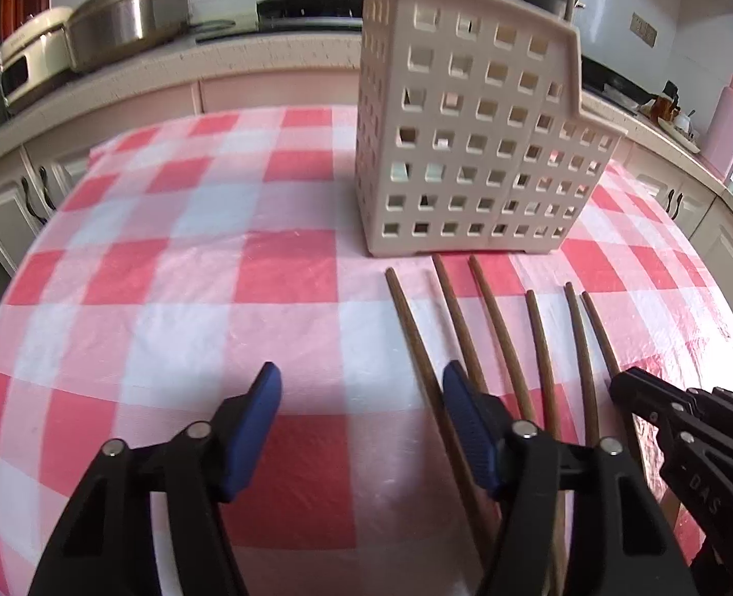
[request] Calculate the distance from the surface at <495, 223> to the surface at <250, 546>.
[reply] 20.0 centimeters
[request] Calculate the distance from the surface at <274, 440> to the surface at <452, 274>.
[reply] 13.0 centimeters
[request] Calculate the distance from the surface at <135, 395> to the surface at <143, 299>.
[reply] 6.0 centimeters
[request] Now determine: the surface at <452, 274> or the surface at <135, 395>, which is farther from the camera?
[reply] The surface at <452, 274>
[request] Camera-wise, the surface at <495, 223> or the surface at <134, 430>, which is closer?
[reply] The surface at <134, 430>
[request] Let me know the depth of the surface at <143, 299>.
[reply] 15.0 centimeters
